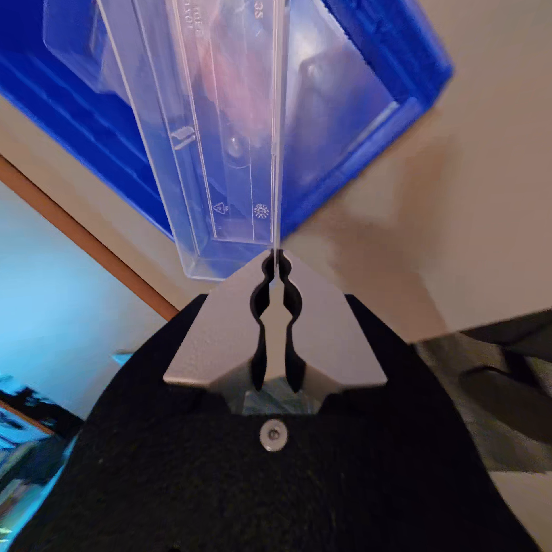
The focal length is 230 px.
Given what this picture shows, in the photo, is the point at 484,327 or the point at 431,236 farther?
the point at 484,327

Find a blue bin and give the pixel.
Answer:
(373, 98)

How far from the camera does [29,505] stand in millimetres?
3065

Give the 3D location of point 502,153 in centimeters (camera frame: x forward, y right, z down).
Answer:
(19.7, 19.3, -10.4)

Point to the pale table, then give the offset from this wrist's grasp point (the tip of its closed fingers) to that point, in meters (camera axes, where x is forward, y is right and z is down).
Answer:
(448, 209), offset (0.079, 0.172, -0.052)

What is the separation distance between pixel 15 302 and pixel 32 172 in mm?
432

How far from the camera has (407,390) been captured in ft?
0.205

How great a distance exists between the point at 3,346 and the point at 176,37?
3.981ft

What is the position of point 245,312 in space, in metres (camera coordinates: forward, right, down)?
(0.087, -0.011, 0.014)

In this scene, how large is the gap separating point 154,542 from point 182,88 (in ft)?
0.595

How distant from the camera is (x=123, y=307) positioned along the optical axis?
1.504 feet

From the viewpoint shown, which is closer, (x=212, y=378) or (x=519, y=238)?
(x=212, y=378)

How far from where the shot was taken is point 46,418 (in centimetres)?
193.1

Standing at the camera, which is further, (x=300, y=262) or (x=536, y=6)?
(x=536, y=6)

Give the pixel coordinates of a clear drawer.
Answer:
[221,155]

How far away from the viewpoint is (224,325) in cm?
8.2

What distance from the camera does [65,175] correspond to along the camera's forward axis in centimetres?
34.2

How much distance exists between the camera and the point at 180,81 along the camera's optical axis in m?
0.131

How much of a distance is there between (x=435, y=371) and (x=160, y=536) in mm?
1227

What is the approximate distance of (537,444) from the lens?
4.200 feet
